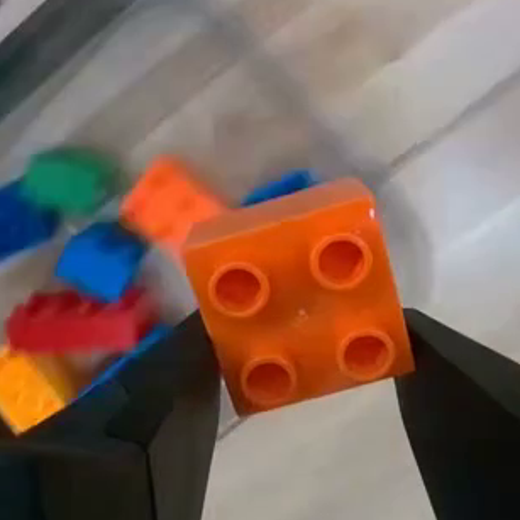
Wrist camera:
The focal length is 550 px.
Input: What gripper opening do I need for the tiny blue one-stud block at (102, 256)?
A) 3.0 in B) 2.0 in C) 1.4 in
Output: C)
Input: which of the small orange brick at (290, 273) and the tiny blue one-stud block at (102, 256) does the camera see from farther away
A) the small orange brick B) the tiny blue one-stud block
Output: B)
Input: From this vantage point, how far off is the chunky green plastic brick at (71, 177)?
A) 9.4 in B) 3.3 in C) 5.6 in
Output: A)
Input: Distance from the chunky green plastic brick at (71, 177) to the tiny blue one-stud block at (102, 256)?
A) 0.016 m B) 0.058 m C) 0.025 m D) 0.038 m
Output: D)
